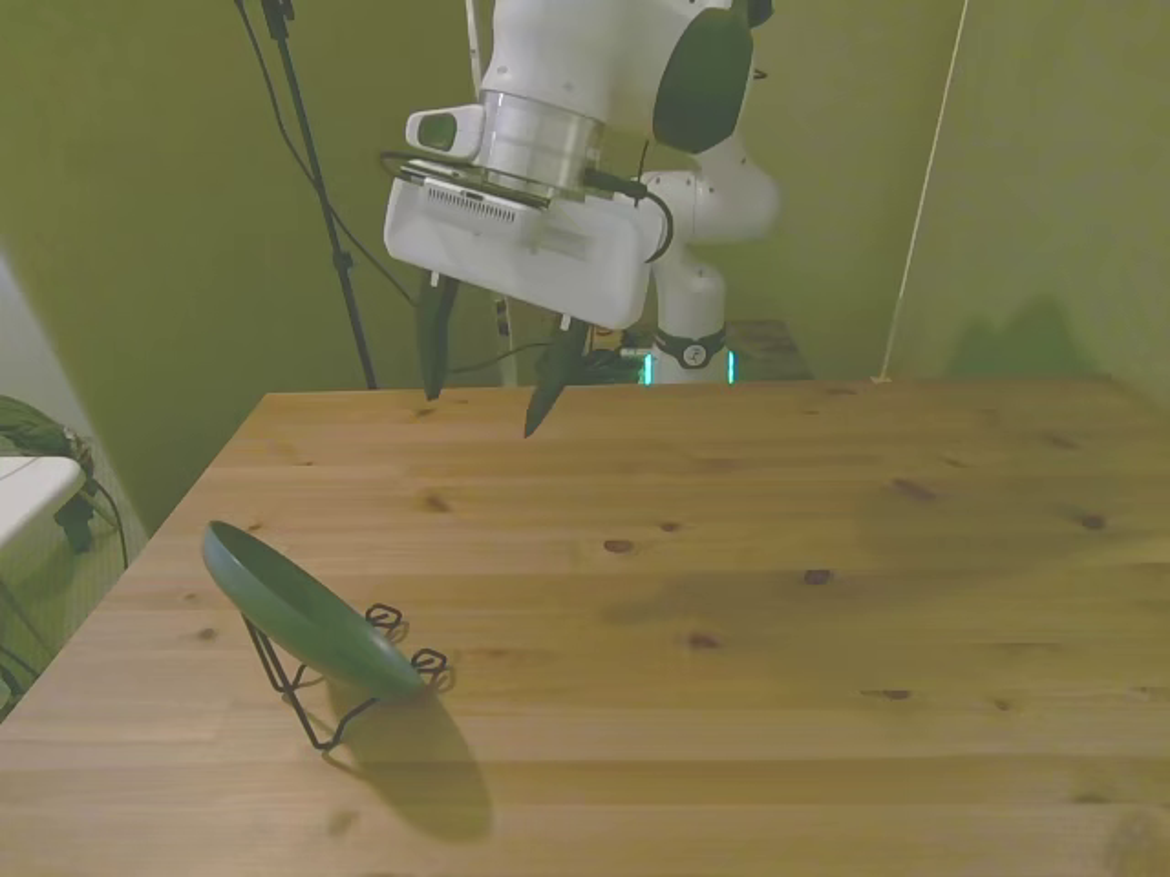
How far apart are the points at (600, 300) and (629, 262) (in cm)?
3.2
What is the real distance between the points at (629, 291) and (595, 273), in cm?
2.7
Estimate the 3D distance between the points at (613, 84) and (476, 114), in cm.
11.2
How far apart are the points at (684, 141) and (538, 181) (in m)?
0.136
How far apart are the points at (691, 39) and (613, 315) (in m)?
0.198
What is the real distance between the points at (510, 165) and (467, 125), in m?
0.042
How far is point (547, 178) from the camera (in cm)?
44.9
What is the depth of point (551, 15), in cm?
41.5
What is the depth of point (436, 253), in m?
0.506
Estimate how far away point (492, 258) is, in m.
0.491
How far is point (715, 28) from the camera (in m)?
0.482
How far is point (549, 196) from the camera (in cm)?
46.7
